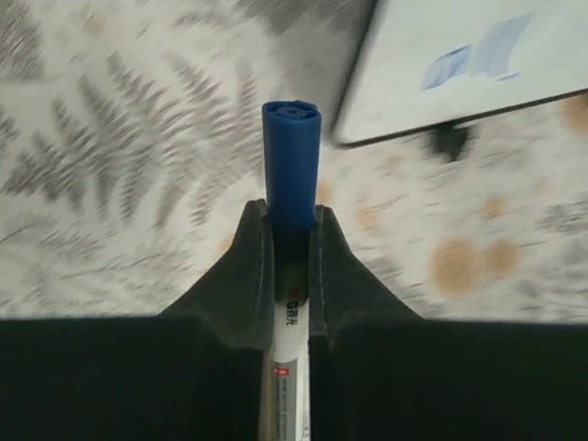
I need the width of the blue marker cap at 289,116. (Unit: cm) Digits only.
1.1
How long is the blue marker cap at 289,116 from one end to the other in cm? Digits only.
3.4
How much distance separates the camera from the blue marker cap at 289,116 in cm? Digits only.
10.6
